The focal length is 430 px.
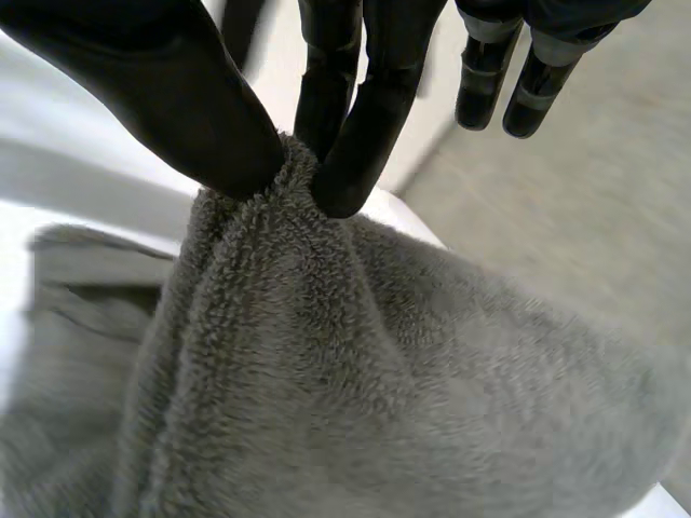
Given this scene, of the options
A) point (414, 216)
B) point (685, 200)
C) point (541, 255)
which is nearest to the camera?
point (685, 200)

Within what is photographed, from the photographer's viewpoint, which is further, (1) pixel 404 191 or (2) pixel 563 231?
(1) pixel 404 191

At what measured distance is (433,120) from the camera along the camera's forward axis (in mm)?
915

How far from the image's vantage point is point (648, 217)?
2.093 ft

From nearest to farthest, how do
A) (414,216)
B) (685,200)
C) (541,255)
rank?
(685,200) < (541,255) < (414,216)

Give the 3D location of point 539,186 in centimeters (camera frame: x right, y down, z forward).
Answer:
(36.1, -12.7, 77.4)

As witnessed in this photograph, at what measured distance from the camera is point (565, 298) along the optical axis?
2.301 feet

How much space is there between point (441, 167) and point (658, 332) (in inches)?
20.35

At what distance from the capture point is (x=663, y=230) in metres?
0.621

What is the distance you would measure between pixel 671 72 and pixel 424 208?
478 mm

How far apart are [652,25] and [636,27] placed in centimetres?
2.3

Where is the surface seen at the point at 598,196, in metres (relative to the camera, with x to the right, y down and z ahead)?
(0.424, -0.097, 0.696)

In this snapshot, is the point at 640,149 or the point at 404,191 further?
the point at 404,191

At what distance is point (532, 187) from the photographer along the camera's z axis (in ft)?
2.566

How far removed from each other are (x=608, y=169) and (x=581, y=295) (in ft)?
0.694

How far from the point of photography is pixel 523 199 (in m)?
0.792

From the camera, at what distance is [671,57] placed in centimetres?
66.2

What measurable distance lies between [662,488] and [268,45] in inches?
32.97

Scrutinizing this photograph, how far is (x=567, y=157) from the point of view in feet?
2.450

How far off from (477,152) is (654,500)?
641mm

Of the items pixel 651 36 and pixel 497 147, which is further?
pixel 497 147

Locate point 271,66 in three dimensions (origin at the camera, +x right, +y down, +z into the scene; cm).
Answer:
(-11.4, -30.8, 68.9)

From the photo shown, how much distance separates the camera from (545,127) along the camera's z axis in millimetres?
786
